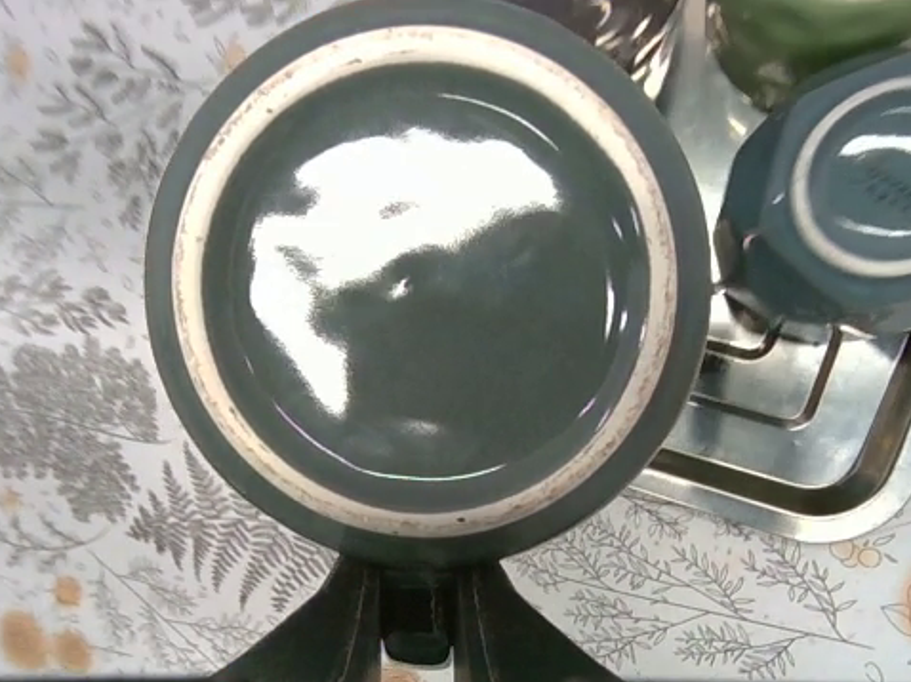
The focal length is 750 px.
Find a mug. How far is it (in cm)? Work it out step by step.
Position in the image: (881, 193)
Opposite edges: (878, 60), (878, 334)
Apparent span = 334 − 60 = 274 px
Actual span ≈ 7.0 cm
Distance = focal length × actual span / apparent span = 750 × 7.0 / 274 = 19.2 cm
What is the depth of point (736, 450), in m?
0.31
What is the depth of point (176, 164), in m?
0.10
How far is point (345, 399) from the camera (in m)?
0.11
